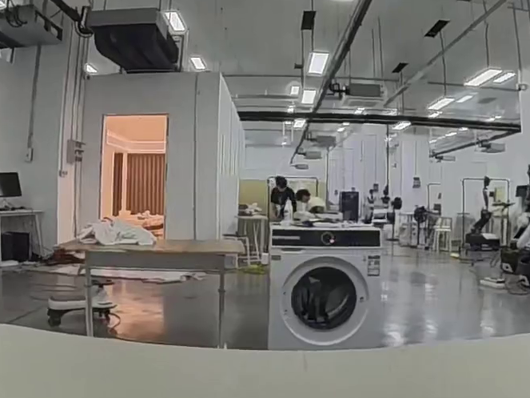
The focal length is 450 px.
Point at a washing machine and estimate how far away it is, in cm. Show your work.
Position in the image: (325, 271)
Opposite edges: (269, 286), (380, 286)
Size in the image = 380 - 269 = 111 px
Actual size: about 59.9 cm
Depth = focal length * actual size / size in the image = 450 * 59.9 / 111 = 242.8 cm
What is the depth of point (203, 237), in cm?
728.5
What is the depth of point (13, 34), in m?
5.900
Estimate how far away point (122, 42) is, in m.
6.204
